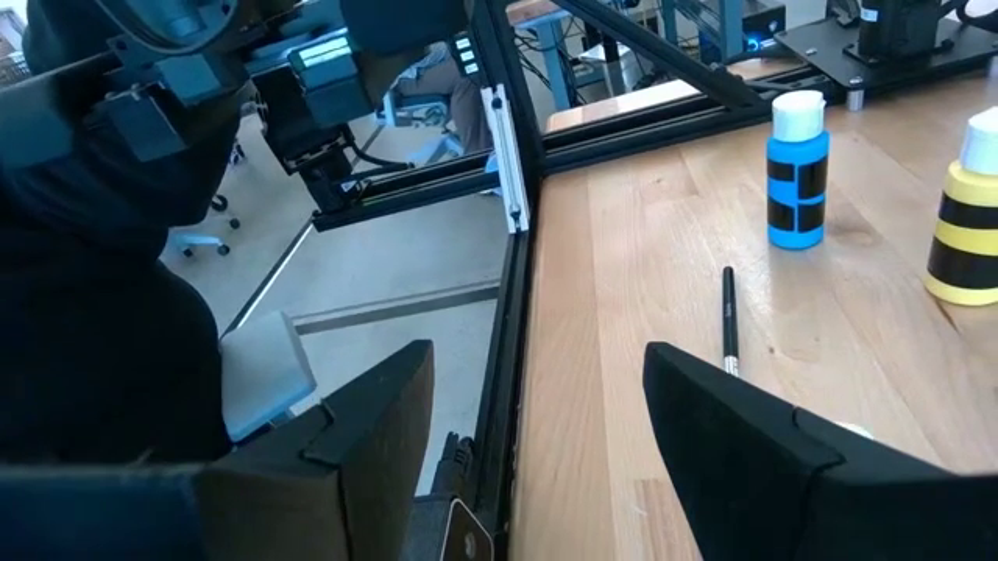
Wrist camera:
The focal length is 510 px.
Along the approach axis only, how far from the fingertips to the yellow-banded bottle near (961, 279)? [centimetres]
~14.7 centimetres.

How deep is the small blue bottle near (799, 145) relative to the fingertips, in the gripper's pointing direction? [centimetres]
~21.6 centimetres.

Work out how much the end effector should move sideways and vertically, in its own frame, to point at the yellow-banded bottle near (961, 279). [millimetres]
228 millimetres right, 37 millimetres down.

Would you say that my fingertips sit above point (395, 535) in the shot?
Yes.

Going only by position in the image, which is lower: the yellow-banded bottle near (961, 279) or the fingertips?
The fingertips.

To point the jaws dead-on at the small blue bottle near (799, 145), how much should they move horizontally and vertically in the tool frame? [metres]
0.171 metres right, 0.023 metres up.

